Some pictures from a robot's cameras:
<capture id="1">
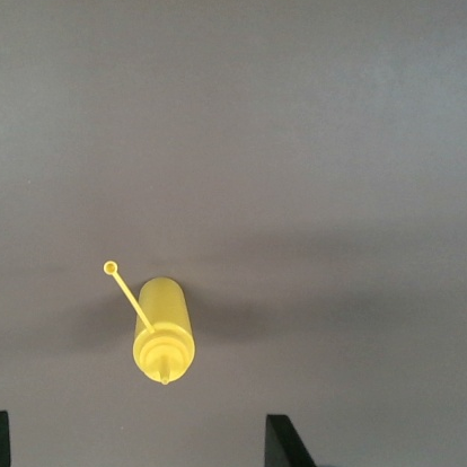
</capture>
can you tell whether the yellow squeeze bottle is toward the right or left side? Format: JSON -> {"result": "left"}
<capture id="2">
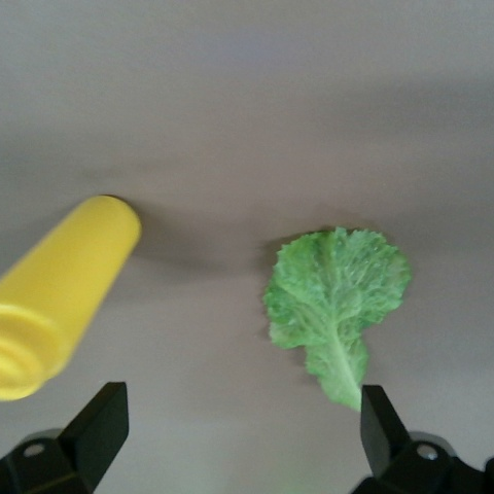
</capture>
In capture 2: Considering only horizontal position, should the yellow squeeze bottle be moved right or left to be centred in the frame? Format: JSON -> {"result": "right"}
